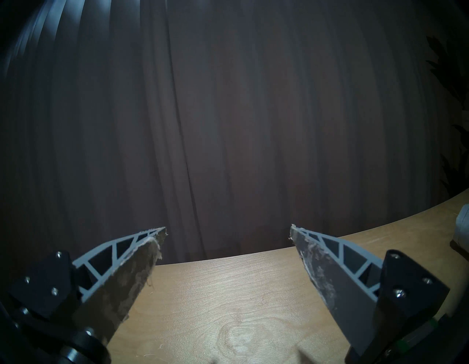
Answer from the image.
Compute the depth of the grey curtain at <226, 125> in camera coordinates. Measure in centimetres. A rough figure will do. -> Around 84 centimeters.
